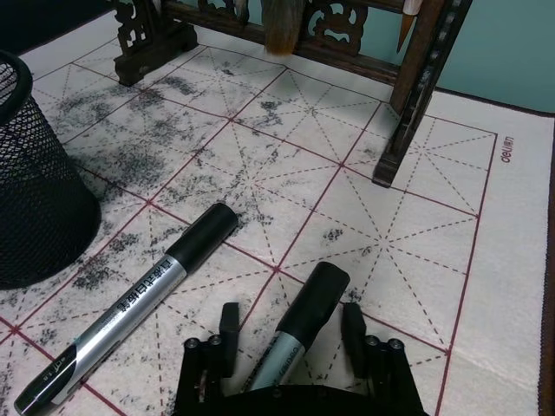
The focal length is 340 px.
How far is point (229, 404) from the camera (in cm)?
10.7
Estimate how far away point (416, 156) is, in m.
0.265
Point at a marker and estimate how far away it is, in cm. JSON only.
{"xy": [55, 385], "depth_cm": 14.7}
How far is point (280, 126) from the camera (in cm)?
28.1
